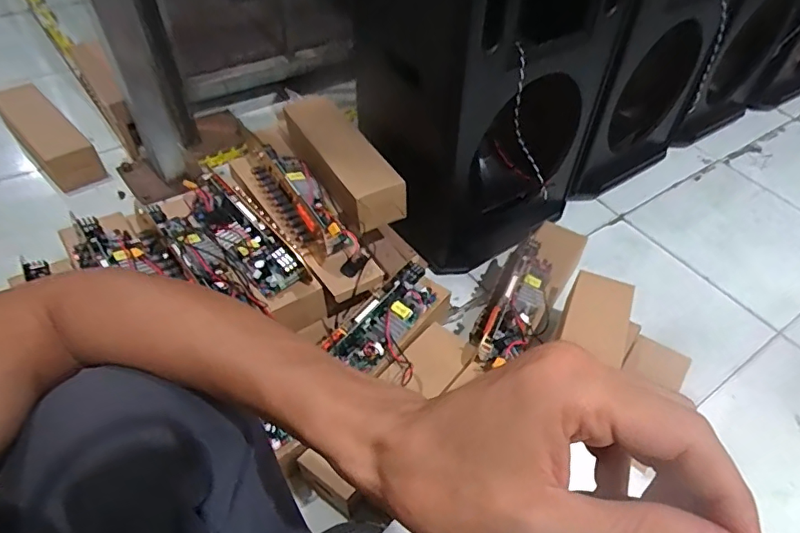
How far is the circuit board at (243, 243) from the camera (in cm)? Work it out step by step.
Edge pixels: (196, 188), (287, 288)
Physical size ≈ 20.4 cm
Size in pixels = √((287 - 196)² + (288 - 188)²) = 135 px
Focal length ≈ 510 px
Depth = focal length · physical size / size in pixels = 510 · 20.4 / 135 = 77.1 cm
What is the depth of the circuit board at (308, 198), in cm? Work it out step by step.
Edge pixels: (261, 147), (335, 254)
Physical size ≈ 21.3 cm
Size in pixels = √((335 - 261)² + (254 - 147)²) = 130 px
Depth = focal length · physical size / size in pixels = 510 · 21.3 / 130 = 83.6 cm
